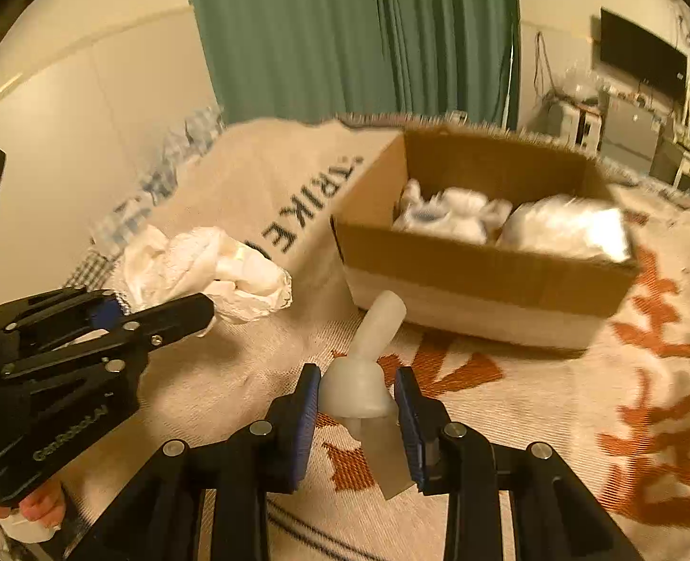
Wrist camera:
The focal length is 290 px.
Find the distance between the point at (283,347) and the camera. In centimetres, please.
That's 25.9 cm.
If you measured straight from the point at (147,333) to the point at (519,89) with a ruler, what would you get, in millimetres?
I'd say 2231 mm.
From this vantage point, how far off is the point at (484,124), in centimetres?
Its depth is about 173.5 cm.
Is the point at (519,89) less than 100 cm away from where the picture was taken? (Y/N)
N
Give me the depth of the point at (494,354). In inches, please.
The depth is 8.3 in.
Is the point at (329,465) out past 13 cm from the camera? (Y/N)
Y
